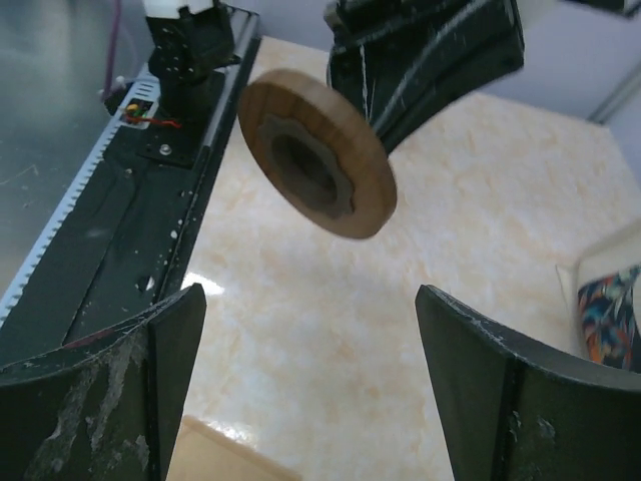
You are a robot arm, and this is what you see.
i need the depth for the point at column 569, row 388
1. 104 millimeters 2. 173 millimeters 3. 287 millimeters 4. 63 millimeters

4

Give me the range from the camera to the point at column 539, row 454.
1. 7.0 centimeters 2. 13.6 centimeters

1

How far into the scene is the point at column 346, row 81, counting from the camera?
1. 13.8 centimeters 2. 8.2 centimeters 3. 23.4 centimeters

3

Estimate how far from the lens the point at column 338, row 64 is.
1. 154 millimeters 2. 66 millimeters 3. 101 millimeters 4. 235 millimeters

4

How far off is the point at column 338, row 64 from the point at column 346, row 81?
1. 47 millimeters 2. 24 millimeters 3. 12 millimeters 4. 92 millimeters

3

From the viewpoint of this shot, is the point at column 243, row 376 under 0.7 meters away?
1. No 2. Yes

2

